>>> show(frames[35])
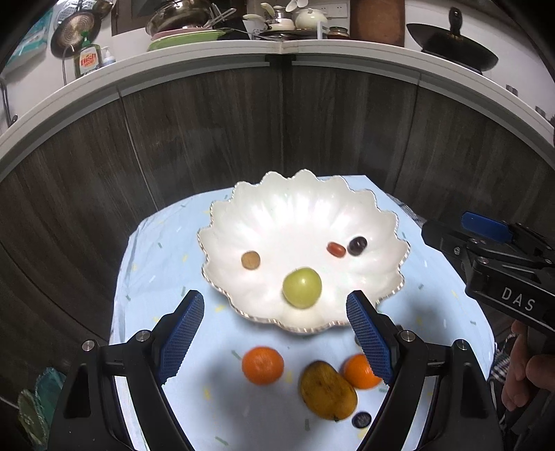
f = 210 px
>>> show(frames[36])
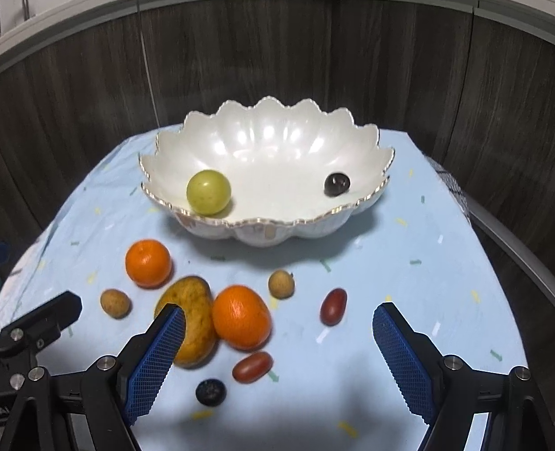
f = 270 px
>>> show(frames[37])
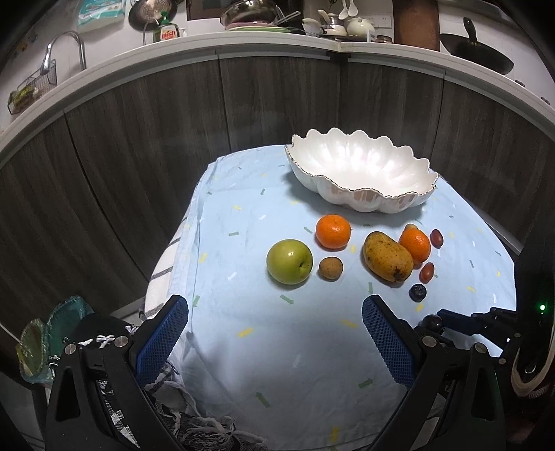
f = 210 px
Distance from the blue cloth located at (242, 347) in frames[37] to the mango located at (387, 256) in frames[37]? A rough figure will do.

7 in

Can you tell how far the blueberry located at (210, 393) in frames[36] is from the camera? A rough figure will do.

6 in

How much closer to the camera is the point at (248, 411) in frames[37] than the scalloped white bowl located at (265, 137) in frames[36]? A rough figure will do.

10 in

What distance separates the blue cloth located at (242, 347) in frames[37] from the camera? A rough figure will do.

7 in

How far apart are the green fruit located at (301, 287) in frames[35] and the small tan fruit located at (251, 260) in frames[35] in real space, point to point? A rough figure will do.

3 in

